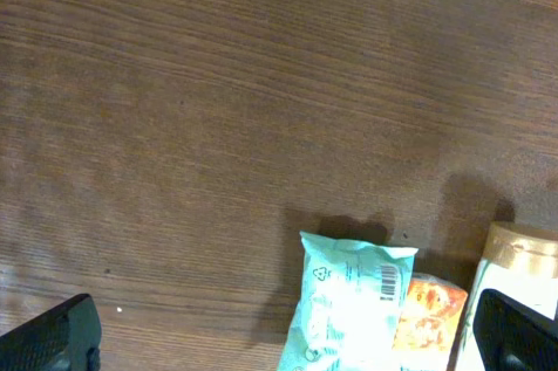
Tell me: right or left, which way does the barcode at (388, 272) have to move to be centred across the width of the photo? left
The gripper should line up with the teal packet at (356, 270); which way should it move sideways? right
